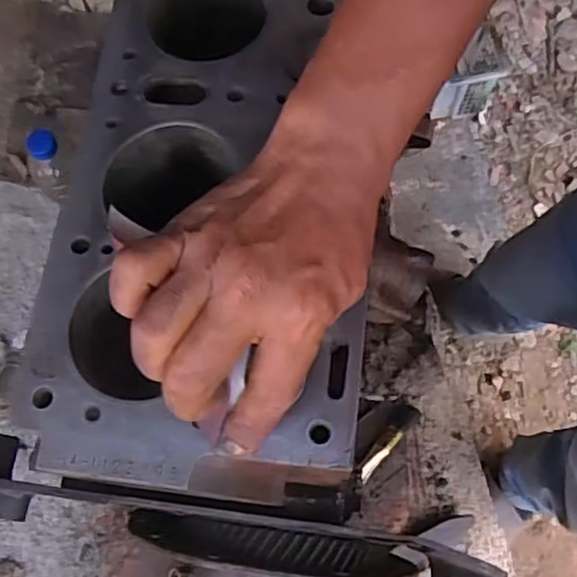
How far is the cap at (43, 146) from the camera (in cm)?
73.2
